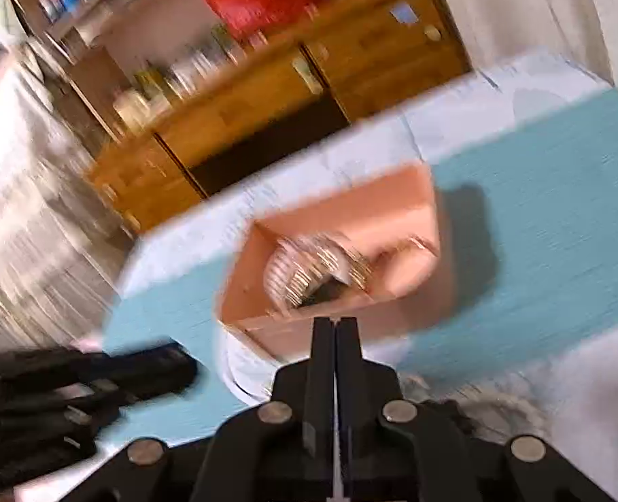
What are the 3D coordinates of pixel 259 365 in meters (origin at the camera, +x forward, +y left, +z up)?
(0.323, 0.040, -0.092)

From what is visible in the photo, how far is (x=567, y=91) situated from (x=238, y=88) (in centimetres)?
85.0

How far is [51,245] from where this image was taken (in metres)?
1.307

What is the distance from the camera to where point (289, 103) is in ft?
3.369

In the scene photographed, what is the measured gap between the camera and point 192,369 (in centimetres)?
19.1

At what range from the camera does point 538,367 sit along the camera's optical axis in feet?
0.656

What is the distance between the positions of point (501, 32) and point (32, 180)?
145.8 cm

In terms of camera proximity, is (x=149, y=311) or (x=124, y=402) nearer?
(x=124, y=402)

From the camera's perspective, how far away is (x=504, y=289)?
0.247 m

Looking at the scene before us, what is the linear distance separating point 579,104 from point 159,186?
1172 mm

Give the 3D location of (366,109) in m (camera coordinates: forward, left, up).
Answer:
(1.022, -0.146, 0.365)

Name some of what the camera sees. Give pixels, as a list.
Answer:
- tray (426, 221)

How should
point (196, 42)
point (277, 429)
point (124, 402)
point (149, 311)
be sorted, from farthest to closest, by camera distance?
point (196, 42) → point (149, 311) → point (124, 402) → point (277, 429)

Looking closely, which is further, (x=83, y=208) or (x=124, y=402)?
(x=83, y=208)

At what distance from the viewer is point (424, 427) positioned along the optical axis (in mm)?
72

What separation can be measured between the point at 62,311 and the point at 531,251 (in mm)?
1755

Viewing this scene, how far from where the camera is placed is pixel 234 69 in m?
0.989

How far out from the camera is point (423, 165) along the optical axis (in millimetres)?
305
